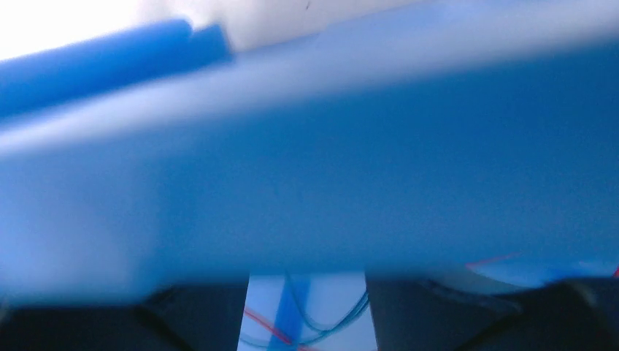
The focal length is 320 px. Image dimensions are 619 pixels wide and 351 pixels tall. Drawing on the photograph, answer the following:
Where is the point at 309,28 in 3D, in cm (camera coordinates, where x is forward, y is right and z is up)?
(11.0, 0.0, 5.3)

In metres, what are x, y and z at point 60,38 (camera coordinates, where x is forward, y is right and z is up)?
(0.129, -0.104, 0.058)

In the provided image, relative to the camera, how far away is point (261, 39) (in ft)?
0.379

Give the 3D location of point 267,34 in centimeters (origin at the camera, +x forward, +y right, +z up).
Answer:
(11.4, -1.5, 5.2)

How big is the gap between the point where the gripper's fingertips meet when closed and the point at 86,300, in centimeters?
11.2

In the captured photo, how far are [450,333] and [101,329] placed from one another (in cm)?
5.5

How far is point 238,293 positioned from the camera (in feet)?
0.349

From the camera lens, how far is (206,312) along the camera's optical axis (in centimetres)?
7.6

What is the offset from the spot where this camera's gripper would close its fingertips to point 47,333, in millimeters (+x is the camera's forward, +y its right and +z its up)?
(-115, -28, 1)

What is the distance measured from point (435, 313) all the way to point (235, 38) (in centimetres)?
10.9

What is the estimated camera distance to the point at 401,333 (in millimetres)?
79

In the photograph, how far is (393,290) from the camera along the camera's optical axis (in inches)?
3.38

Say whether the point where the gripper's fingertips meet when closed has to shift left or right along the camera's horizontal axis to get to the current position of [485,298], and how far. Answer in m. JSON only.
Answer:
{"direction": "right", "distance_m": 0.025}

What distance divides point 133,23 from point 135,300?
11.5cm

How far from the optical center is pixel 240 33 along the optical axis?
115 millimetres

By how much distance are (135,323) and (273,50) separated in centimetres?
10.0

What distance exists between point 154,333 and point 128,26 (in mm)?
117

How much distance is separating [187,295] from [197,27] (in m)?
0.097

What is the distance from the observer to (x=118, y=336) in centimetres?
4.7

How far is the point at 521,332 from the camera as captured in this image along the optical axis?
0.040 meters

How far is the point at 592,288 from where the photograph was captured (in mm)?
32
